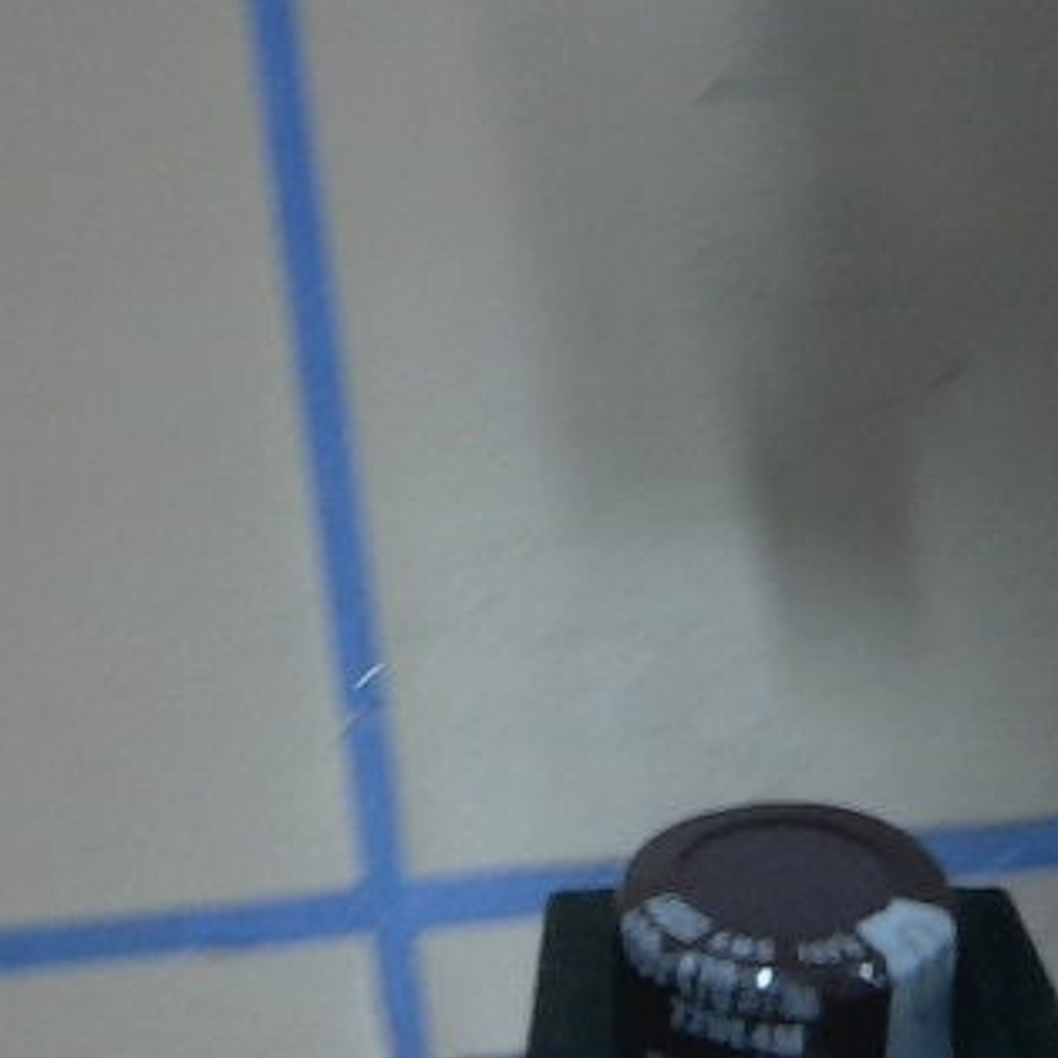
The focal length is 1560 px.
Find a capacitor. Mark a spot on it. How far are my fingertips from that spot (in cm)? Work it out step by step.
Where the fingertips would meet: pixel (773, 986), depth ≈ 16.0 cm
Capacitor: pixel (790, 935), depth ≈ 13.5 cm
Ahead = object depth − fingertip depth = 13.5 − 16.0 = -2.5 cm
Right of the fingertips ≈ 0.0 cm
Down from the fingertips ≈ -1.4 cm
Straight-line distance = √(ahead² + right² + down²) = √((-2.5)² + 0.0² + (-1.4)²) = 2.9 cm
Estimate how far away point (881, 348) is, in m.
0.316
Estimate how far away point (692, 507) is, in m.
0.320
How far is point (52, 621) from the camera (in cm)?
33.4
